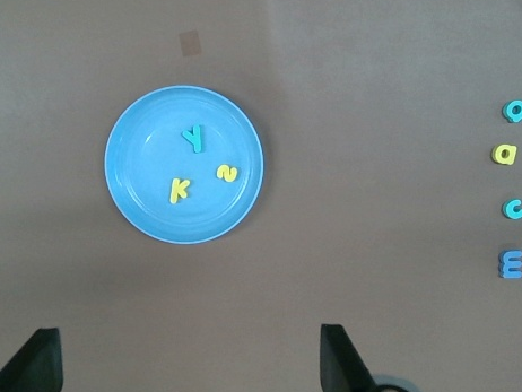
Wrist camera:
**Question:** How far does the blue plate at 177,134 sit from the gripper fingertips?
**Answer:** around 41.0 centimetres

